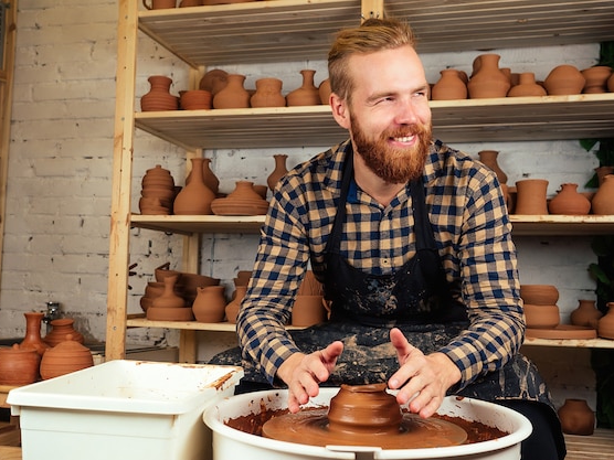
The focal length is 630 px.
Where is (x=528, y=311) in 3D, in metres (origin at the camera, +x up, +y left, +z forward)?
(-0.39, -1.05, 2.97)

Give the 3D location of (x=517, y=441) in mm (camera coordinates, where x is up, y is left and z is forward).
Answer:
(-353, -351, 1041)

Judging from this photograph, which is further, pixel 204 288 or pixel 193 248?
pixel 193 248

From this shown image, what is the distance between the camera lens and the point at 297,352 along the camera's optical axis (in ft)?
5.55

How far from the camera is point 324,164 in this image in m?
2.24

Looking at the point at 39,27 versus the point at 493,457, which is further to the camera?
the point at 39,27

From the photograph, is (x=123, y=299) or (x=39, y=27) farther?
(x=39, y=27)

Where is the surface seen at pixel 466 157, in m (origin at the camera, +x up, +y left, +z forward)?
(0.24, -0.53, 2.08)

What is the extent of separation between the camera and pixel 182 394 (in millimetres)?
1487

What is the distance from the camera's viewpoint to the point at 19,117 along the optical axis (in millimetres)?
4315

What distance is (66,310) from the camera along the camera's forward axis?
414 centimetres

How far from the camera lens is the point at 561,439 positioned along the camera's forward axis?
1597 mm

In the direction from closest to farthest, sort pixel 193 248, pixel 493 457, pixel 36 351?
pixel 493 457 < pixel 36 351 < pixel 193 248

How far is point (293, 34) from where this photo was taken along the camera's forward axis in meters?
3.50

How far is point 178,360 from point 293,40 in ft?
6.74

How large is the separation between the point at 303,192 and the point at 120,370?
90 cm

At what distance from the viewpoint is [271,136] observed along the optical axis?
3648 millimetres

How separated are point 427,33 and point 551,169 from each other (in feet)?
3.38

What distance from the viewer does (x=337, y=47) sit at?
6.90 feet

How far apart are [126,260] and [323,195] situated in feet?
4.83

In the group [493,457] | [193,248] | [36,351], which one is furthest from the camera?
[193,248]

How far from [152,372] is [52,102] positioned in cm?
327

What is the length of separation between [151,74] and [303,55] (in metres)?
1.05
